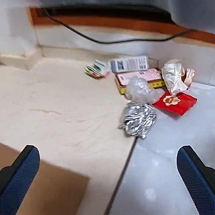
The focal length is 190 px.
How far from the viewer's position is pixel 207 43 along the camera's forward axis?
1.253 ft

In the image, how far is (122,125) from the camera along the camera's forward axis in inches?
14.64

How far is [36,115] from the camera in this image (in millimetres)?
410

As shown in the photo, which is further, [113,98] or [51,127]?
[113,98]

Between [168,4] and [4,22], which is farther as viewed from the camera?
[4,22]

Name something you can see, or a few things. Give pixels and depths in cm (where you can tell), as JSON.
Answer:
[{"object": "small green-white wrapper", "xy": [97, 68], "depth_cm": 51.4}, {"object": "white box", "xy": [129, 64], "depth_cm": 46.6}, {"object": "crumpled white wrapper", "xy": [174, 75], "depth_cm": 39.7}, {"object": "black cable", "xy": [106, 42]}, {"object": "clear plastic wad", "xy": [139, 90]}, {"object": "red packet", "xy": [174, 102], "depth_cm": 37.6}]

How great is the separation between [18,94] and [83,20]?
26.9 centimetres

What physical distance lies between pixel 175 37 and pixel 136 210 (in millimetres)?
358

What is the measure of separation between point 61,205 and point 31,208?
0.172 feet

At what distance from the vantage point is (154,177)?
0.292m

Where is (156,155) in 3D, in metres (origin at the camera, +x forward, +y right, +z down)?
(0.324, 0.088, 0.087)

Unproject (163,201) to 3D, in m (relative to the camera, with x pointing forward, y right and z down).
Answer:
(0.261, 0.088, 0.149)

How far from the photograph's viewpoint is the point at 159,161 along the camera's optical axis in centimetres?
31.3

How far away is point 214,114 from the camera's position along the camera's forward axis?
378 millimetres

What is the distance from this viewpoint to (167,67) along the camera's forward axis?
393 mm

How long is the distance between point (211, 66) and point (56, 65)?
449mm

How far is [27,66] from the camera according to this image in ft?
1.818
